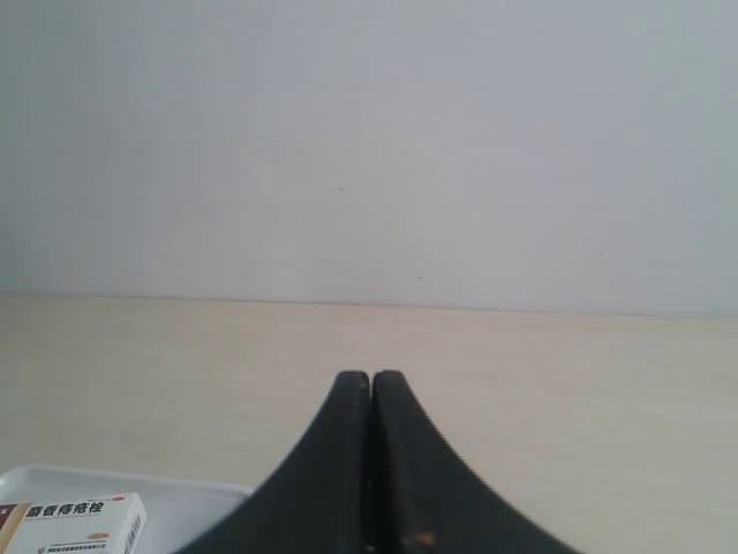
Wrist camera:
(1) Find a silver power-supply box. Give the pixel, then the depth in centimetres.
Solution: Not visible
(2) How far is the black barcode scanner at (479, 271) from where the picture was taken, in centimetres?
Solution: Not visible
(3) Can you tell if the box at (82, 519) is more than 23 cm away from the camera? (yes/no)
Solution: Yes
